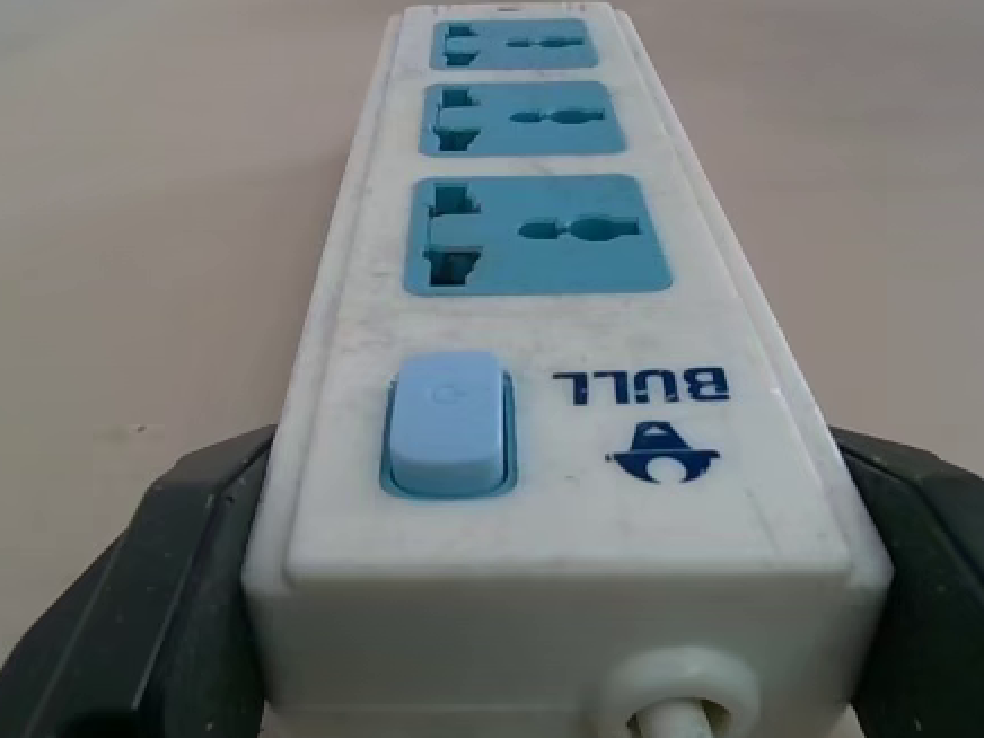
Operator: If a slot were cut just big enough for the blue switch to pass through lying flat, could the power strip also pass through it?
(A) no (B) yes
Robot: (A) no
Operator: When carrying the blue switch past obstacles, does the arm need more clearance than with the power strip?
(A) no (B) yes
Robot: (A) no
